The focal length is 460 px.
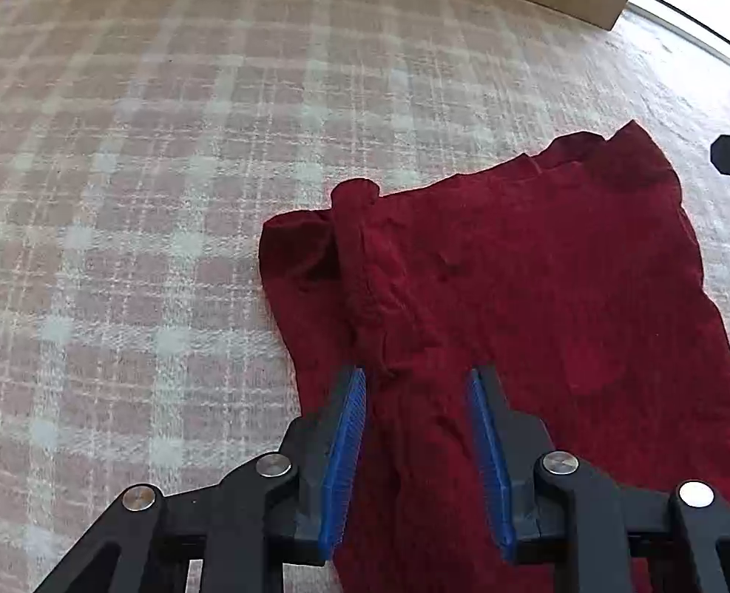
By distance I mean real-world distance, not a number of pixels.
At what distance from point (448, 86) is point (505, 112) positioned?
38 mm

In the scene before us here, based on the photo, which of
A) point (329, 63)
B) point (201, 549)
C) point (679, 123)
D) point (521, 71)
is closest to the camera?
point (201, 549)

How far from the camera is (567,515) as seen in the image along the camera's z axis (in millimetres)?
65

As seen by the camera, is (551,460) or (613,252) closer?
(551,460)

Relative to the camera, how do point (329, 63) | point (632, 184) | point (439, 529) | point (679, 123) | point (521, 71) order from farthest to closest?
point (679, 123) → point (521, 71) → point (329, 63) → point (632, 184) → point (439, 529)

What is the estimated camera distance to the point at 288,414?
0.151m

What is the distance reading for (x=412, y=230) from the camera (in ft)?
0.604

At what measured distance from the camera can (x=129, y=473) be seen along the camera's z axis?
130mm

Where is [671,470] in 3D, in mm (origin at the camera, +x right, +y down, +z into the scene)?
(128, 79, 153)

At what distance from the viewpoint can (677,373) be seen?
16.9cm

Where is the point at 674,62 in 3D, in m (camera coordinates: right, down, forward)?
(0.344, -0.261, 0.374)

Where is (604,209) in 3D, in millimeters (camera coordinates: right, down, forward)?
(119, -42, 202)

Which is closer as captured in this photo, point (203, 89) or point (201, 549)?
point (201, 549)

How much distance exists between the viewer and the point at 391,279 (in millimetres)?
167

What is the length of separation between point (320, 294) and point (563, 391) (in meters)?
0.100

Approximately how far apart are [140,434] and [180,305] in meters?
0.049

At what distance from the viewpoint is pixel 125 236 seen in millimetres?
165

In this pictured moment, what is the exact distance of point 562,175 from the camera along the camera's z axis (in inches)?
8.44

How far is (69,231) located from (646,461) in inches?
10.10

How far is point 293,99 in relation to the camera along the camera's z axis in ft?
0.700

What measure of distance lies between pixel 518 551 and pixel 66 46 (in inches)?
12.32

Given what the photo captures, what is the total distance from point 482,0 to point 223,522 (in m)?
0.393

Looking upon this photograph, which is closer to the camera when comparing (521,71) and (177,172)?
(177,172)
